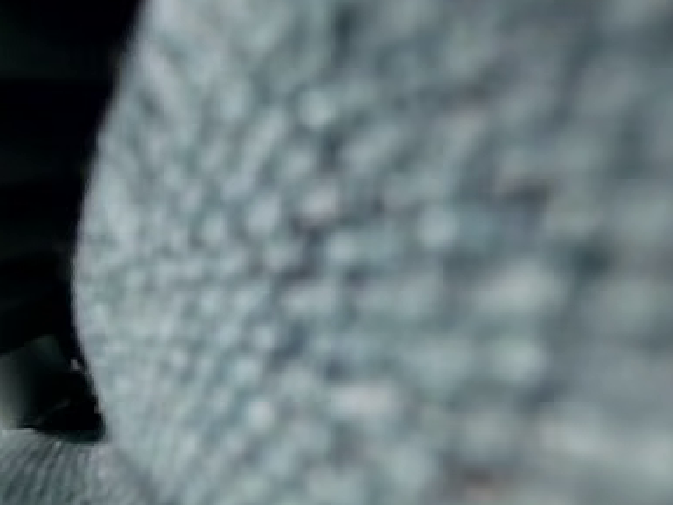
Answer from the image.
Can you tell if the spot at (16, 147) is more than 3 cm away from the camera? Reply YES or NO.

YES.

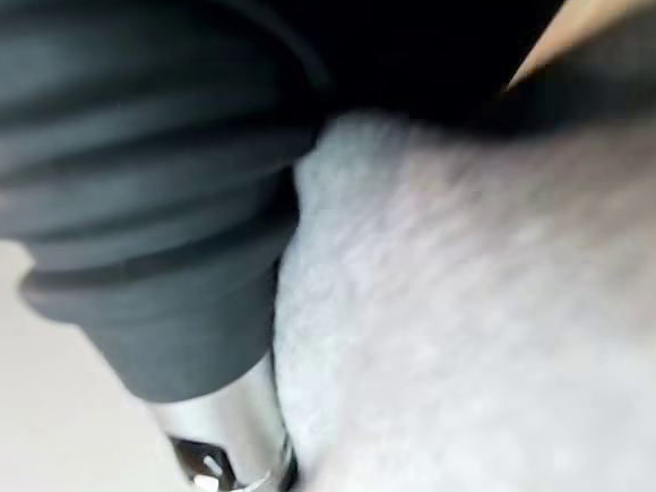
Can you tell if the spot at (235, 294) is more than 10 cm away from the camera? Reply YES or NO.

NO.

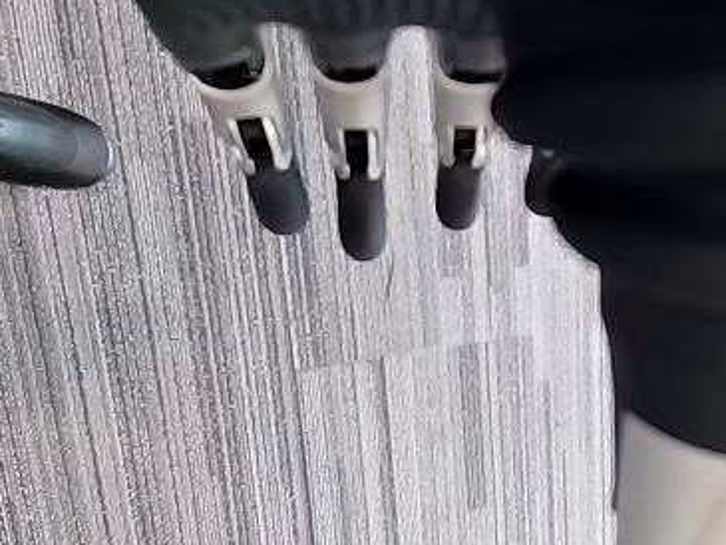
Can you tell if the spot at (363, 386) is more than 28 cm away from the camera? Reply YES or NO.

YES.

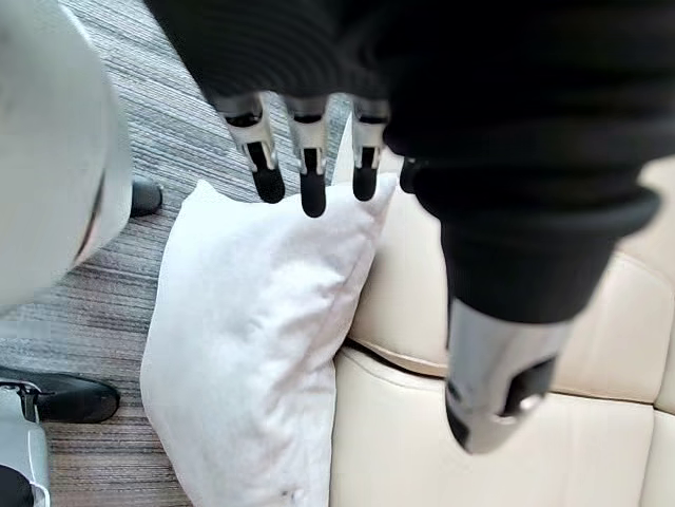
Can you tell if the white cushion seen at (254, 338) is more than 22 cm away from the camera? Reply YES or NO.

YES.

